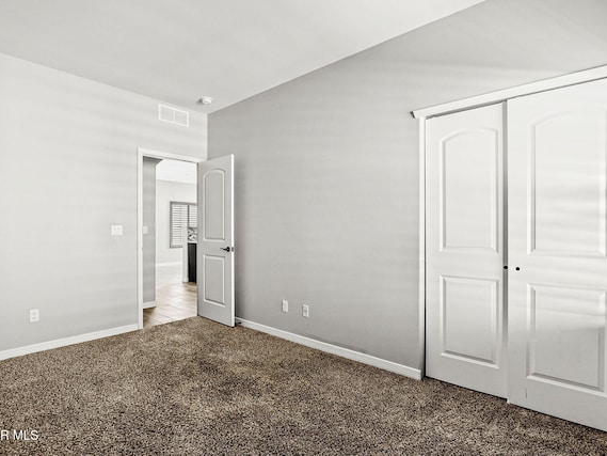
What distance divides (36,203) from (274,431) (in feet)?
9.96

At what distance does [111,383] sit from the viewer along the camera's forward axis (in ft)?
8.77

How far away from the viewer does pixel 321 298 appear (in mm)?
3472

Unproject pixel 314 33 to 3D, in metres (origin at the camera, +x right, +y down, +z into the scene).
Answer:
(0.09, -1.54, 2.86)

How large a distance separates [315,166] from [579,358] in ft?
8.16

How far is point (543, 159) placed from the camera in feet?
7.40

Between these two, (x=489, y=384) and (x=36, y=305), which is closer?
(x=489, y=384)

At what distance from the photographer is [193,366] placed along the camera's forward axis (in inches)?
119

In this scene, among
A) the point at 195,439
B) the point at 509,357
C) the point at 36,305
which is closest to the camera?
the point at 195,439

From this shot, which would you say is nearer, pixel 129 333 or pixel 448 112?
pixel 448 112

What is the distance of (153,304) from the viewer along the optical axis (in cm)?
532

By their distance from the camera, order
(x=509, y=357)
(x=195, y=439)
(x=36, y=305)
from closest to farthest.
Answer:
1. (x=195, y=439)
2. (x=509, y=357)
3. (x=36, y=305)

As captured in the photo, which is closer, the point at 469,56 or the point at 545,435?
the point at 545,435

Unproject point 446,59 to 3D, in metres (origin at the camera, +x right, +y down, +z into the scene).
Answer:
(1.05, -1.24, 2.64)

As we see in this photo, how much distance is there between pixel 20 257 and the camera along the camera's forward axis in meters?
3.30

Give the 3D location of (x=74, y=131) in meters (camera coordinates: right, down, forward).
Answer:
(-2.31, -0.97, 3.63)

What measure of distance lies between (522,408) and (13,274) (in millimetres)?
4199

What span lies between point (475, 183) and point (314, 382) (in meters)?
1.88

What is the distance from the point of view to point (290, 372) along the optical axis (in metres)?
2.91

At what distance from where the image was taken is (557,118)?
2.21 meters

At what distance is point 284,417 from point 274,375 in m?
0.64

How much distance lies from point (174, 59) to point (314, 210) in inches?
74.5

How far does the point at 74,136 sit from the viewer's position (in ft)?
11.9
